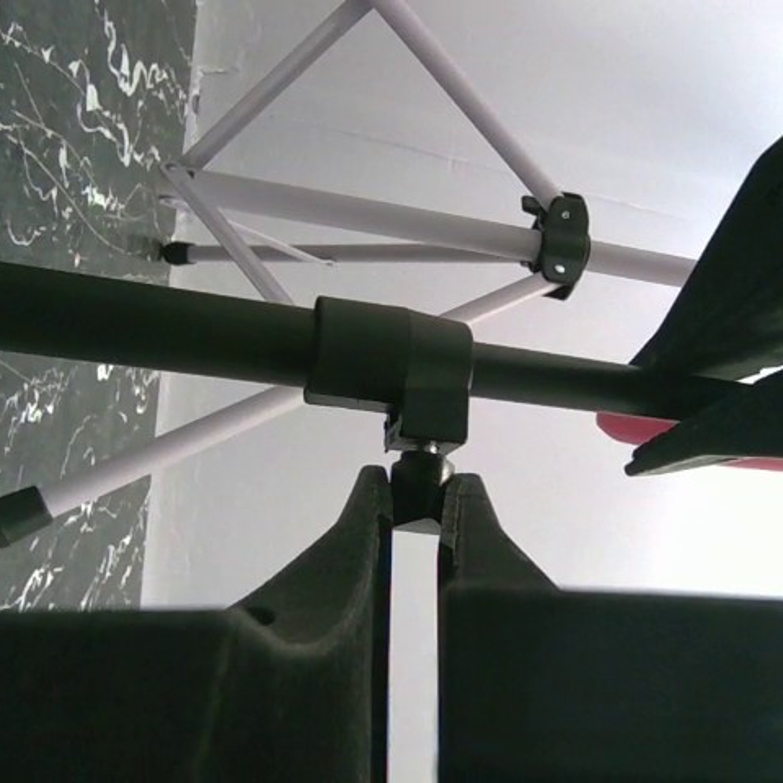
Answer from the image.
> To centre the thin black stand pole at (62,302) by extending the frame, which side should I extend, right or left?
left
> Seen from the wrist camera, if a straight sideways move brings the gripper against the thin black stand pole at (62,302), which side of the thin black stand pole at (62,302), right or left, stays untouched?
left
